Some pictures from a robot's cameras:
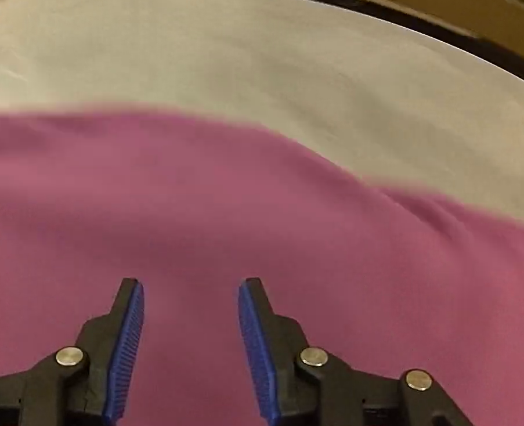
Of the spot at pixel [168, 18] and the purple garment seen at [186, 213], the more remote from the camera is the spot at pixel [168, 18].
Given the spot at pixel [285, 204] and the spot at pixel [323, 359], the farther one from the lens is the spot at pixel [285, 204].
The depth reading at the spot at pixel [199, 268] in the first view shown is 23.0 centimetres.
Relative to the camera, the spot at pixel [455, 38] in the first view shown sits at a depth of 120.1 centimetres.
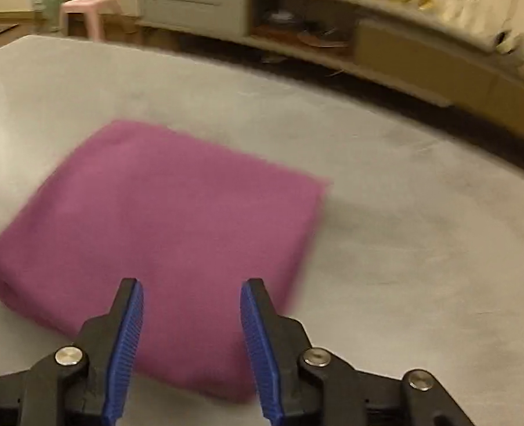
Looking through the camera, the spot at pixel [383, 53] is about 135.3 centimetres away.
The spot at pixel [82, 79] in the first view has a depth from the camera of 37.5 centimetres.
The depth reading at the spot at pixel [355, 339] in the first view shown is 21.2 centimetres.
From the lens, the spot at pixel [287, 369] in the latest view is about 8.6 centimetres away.
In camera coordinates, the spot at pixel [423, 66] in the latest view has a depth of 130.5 centimetres.
